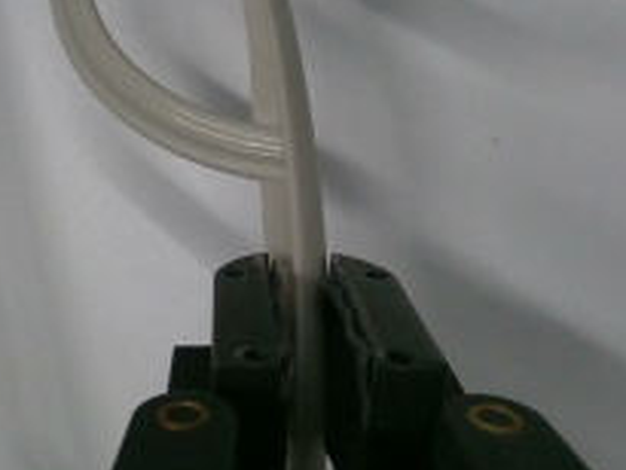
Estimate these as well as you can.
Question: Could you estimate how far the surface at (490,41) is from the camera? Tell me briefly.
Answer: 14.4cm.

Question: Give the 3D distance separating the surface at (251,233) and the surface at (538,303). Tell me briefly.
Answer: Roughly 5.8cm in a straight line.

Question: In this image, which is closer: the surface at (123,410) or the surface at (578,373)? Tell me briefly.
Answer: The surface at (578,373) is closer to the camera.

